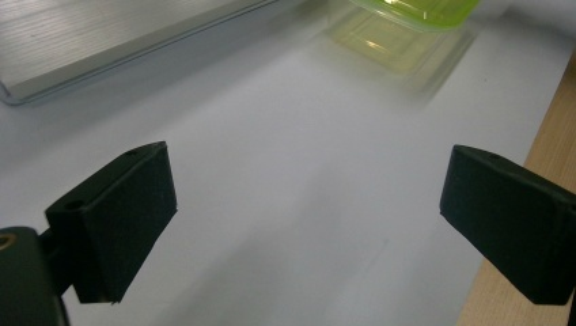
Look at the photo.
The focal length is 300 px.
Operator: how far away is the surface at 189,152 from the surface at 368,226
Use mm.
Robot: 109
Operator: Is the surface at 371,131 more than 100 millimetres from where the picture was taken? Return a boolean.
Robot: True
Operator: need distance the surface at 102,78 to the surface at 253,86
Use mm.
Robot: 101
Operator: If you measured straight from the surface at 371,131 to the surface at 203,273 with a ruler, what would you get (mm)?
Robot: 137
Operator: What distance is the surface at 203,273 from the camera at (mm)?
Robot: 132
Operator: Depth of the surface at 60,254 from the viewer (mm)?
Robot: 61
